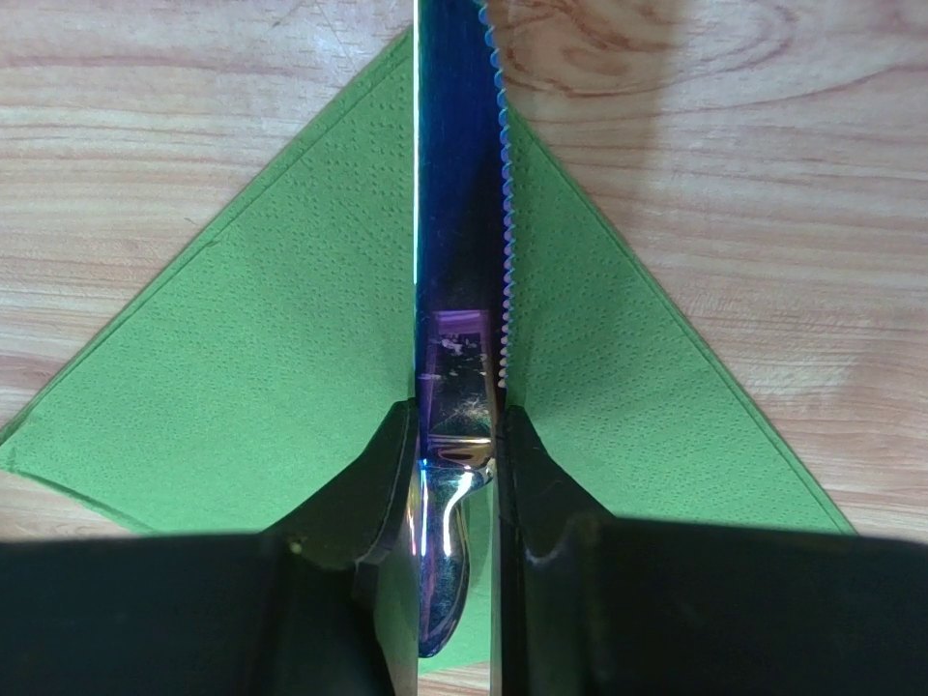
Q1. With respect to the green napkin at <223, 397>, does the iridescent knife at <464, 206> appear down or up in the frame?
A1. up

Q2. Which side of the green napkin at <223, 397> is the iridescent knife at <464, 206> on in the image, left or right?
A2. right

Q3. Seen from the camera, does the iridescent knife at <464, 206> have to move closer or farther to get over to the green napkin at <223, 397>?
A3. farther

